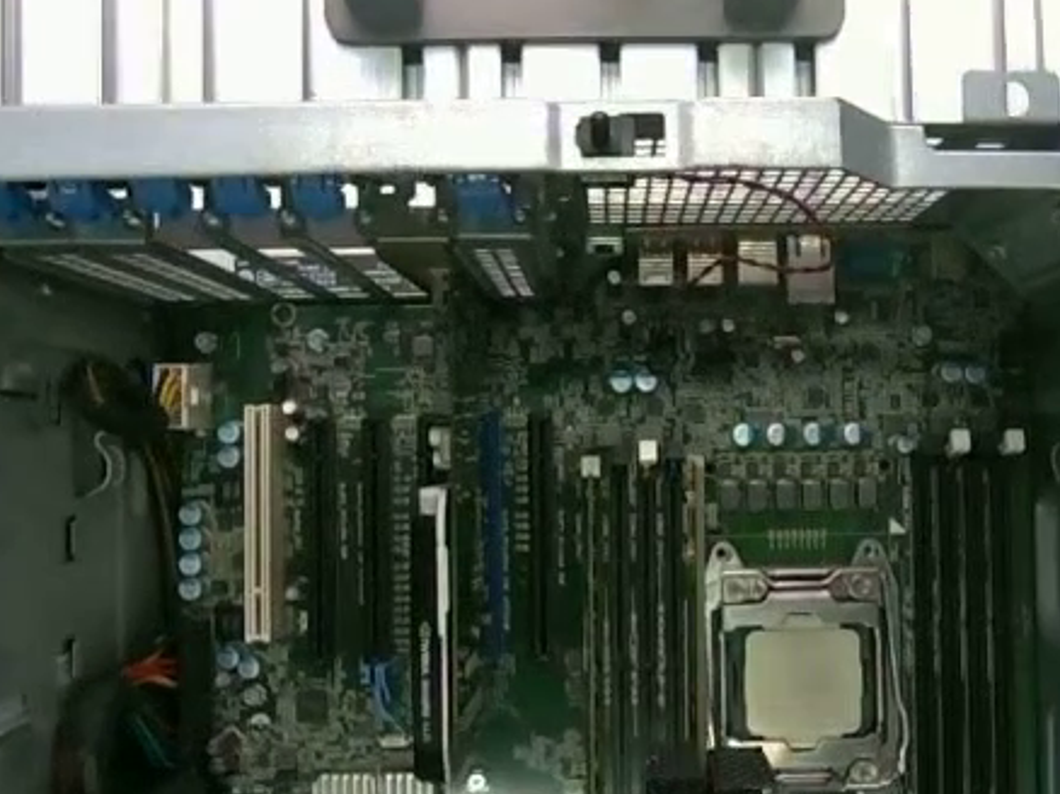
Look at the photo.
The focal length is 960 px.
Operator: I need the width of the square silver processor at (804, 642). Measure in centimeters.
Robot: Roughly 7.3 centimetres
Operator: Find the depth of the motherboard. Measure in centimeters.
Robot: Roughly 35.9 centimetres
